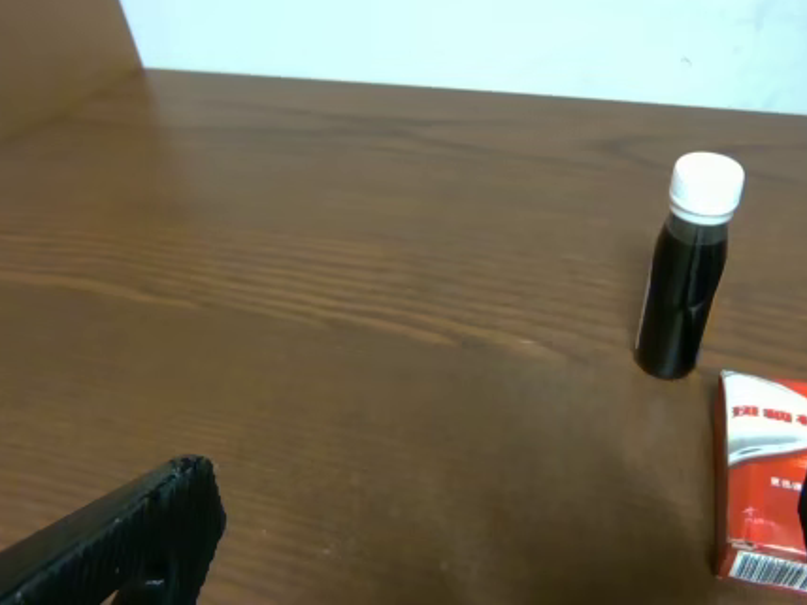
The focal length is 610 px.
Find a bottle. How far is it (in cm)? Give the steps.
Pixel: (708, 174)
Opposite edges: (653, 257), (721, 273)
Size in the image = √((721 - 653)² + (273 - 257)²) = 70 px
Physical size ≈ 3.1 cm
Distance = focal length · physical size / size in the image = 610 · 3.1 / 70 = 27.0 cm
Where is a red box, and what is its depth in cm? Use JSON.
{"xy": [783, 417], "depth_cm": 25.8}
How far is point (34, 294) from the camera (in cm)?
37.4
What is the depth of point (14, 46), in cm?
53.8
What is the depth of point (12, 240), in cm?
42.0
